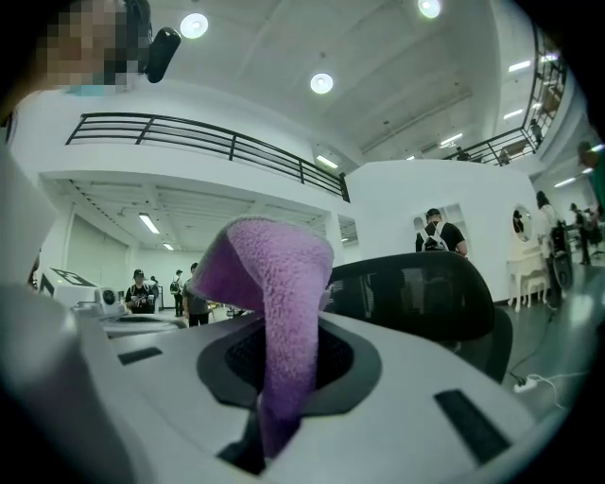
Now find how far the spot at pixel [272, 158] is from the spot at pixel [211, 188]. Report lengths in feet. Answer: 4.3 feet
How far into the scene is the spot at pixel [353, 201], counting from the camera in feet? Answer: 10.5 feet
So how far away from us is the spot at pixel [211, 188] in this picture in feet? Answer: 5.4 feet
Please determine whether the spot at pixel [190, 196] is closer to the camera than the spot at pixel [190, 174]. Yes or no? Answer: no
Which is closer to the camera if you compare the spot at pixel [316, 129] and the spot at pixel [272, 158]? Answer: the spot at pixel [272, 158]
